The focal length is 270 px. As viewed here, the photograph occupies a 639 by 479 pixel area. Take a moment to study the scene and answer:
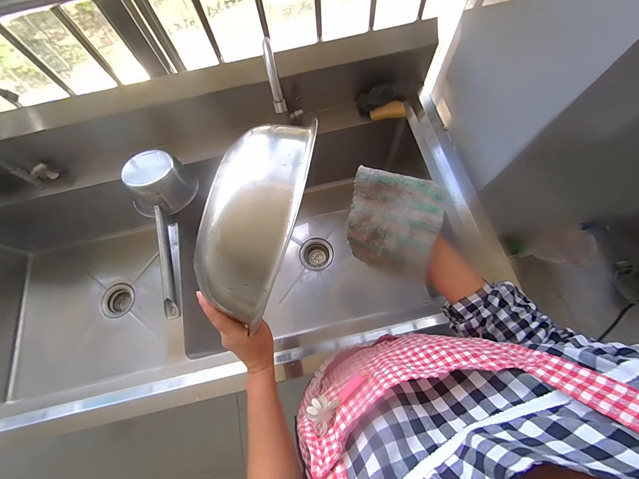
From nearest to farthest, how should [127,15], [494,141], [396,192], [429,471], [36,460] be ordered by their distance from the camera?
1. [429,471]
2. [396,192]
3. [127,15]
4. [494,141]
5. [36,460]

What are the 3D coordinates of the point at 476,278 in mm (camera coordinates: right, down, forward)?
(222, 55, 386)

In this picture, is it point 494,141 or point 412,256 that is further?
point 494,141

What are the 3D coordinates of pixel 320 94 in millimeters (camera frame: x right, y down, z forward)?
(2, -396, 743)

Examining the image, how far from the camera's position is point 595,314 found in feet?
4.015

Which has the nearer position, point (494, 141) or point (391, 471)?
point (391, 471)

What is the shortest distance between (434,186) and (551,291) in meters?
1.355

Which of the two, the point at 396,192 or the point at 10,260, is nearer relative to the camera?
the point at 396,192

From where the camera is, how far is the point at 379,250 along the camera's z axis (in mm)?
450

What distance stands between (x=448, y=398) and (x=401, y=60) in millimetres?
791

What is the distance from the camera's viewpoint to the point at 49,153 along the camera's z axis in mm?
724

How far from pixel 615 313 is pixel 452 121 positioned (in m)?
1.215

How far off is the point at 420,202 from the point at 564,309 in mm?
1404

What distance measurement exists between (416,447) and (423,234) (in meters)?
0.257

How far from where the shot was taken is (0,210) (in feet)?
2.765

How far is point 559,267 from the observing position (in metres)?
1.287

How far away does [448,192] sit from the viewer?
66.6cm

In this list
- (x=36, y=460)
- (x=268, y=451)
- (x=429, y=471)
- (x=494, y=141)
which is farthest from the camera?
(x=36, y=460)

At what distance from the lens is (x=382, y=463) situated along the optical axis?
0.701 feet

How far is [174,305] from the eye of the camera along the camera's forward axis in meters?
0.606

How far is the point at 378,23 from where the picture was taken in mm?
669

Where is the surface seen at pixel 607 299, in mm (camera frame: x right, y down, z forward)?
(1276, 268, 1210)

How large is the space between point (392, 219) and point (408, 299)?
0.632 meters
